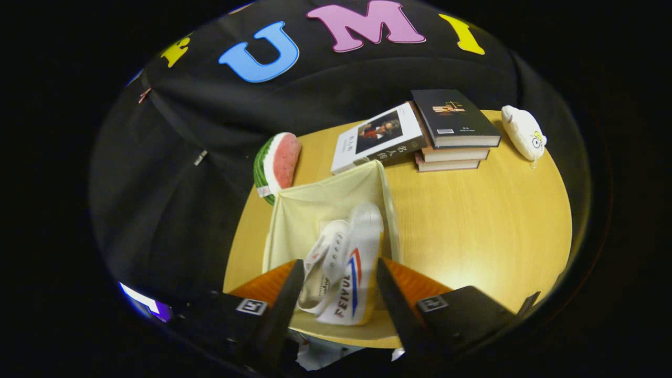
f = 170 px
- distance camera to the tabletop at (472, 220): 290mm
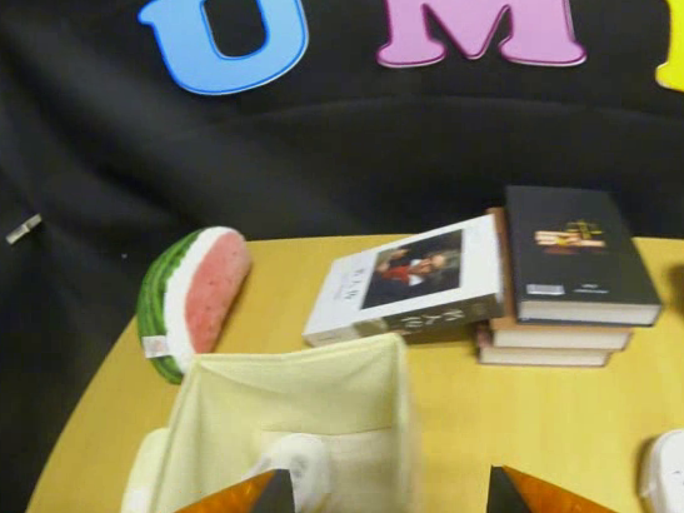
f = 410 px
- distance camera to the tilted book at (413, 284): 502mm
